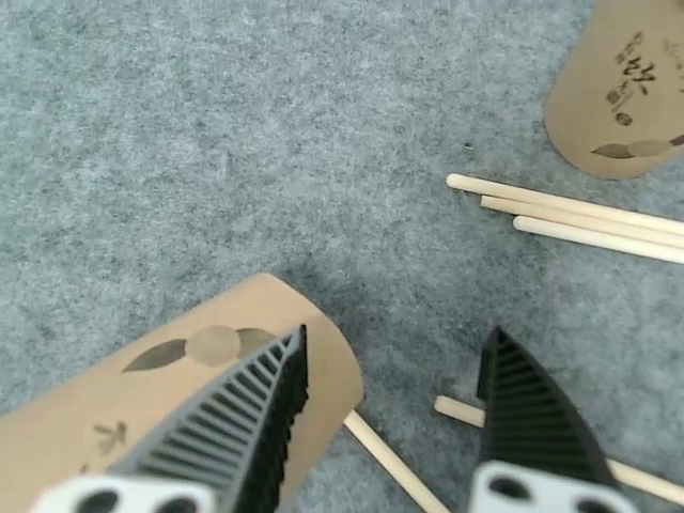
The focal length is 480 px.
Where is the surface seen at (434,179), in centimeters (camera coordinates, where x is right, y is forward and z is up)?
(3.3, 17.0, 2.6)

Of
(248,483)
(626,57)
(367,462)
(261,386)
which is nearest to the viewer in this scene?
(248,483)

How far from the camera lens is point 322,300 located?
0.533 ft

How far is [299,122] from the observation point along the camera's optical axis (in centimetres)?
17.4

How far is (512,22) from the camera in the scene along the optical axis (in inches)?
7.21

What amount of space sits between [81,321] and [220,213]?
58 mm

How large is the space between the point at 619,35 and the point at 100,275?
0.17 meters

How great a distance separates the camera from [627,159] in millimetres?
153

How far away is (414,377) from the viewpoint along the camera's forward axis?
0.16 m

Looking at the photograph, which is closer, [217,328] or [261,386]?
[261,386]

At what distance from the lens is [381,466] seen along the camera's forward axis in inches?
6.01

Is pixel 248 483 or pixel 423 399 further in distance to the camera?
pixel 423 399

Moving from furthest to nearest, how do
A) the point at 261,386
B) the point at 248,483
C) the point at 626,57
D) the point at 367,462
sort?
the point at 367,462 → the point at 626,57 → the point at 261,386 → the point at 248,483

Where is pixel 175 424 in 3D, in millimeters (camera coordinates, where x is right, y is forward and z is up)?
(-30, 89, -31)

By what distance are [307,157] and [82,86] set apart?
0.286 ft

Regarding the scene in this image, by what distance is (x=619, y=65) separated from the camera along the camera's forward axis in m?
0.13

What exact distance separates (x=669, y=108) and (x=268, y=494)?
0.434 ft

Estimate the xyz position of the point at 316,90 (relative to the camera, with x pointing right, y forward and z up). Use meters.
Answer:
(-0.008, 0.177, 0.059)

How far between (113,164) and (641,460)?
0.660 ft

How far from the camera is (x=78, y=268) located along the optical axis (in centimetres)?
16.5

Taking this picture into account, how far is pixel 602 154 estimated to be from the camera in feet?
0.51
